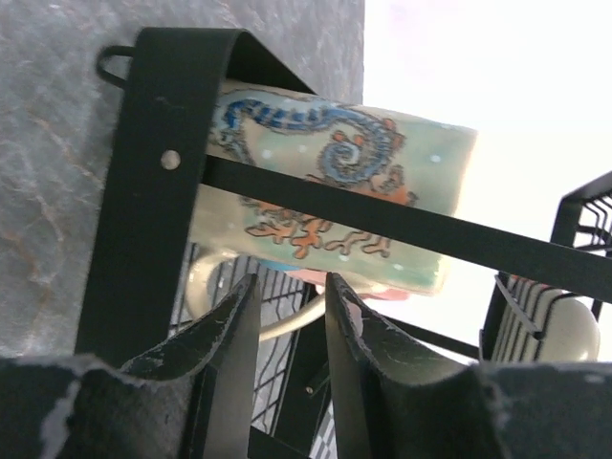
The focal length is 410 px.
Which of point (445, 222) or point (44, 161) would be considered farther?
point (44, 161)

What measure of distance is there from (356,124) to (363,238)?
0.153 feet

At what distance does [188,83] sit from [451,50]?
1.363ft

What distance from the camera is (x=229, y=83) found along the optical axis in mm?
197

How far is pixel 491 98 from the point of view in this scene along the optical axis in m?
0.498

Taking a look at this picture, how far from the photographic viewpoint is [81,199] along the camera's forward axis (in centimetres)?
19.6

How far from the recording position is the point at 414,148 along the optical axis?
0.530ft

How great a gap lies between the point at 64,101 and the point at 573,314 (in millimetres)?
300

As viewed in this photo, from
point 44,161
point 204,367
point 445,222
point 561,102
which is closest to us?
point 204,367

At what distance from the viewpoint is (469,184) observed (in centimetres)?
15.8

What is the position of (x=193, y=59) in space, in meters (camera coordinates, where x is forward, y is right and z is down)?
(0.165, -0.045, -0.068)

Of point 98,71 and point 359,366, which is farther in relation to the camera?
point 98,71

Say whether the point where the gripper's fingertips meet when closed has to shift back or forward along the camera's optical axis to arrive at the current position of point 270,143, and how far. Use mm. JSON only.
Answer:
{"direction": "forward", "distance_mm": 24}

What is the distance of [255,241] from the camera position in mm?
190

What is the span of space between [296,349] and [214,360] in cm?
38.9

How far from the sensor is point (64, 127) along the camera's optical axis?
0.180 meters

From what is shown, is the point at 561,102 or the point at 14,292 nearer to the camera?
the point at 14,292

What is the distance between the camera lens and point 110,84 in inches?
7.70

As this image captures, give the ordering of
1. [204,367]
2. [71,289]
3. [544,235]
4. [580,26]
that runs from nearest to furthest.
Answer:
[204,367]
[71,289]
[580,26]
[544,235]

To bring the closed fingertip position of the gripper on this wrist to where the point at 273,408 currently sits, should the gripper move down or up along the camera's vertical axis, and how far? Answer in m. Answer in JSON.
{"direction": "down", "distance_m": 0.170}

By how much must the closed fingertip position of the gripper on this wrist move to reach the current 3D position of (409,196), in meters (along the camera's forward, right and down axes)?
(0.009, 0.045, -0.032)

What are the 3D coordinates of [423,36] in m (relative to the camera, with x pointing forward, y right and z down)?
(0.488, 0.138, -0.227)

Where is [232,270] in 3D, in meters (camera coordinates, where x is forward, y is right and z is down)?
(0.321, -0.057, 0.032)

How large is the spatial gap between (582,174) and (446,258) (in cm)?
45.0

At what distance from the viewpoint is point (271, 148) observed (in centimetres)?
17.2

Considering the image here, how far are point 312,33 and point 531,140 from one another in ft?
1.023

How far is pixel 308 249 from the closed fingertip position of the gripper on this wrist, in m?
0.034
